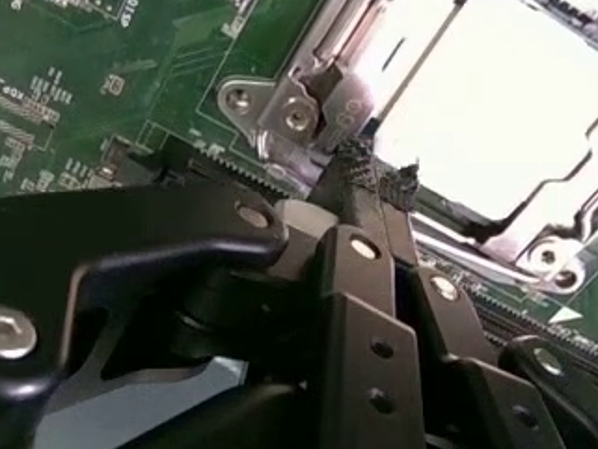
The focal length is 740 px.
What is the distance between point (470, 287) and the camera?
0.624 feet

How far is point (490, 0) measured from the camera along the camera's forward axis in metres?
0.144

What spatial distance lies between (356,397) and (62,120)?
4.58 inches

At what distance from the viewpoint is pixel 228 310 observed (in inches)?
4.22

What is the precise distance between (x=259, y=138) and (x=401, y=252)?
0.051 metres

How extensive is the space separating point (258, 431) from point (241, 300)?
30 millimetres

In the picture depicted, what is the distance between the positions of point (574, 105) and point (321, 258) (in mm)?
74

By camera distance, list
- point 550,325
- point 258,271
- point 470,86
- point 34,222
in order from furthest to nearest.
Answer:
point 550,325, point 470,86, point 258,271, point 34,222

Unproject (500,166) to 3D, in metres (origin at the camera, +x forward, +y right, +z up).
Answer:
(0.164, 0.044, 0.013)

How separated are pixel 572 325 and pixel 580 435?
0.098 meters

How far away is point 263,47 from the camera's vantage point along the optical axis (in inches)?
6.26

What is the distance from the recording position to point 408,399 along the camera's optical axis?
8.4cm

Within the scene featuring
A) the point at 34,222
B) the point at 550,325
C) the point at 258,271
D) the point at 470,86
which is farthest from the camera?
the point at 550,325

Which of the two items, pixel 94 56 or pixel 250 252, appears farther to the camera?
pixel 94 56

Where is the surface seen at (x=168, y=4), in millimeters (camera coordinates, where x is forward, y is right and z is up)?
(155, -27, 46)

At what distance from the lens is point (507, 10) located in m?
0.145

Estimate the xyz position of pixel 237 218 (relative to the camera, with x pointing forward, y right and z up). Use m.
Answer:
(0.111, -0.009, 0.001)

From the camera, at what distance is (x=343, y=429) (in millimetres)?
74

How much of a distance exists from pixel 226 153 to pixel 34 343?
105mm

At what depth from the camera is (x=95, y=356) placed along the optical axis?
0.311ft

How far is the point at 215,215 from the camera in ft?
0.357

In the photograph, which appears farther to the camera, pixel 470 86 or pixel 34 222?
pixel 470 86

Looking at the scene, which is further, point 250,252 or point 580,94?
point 580,94
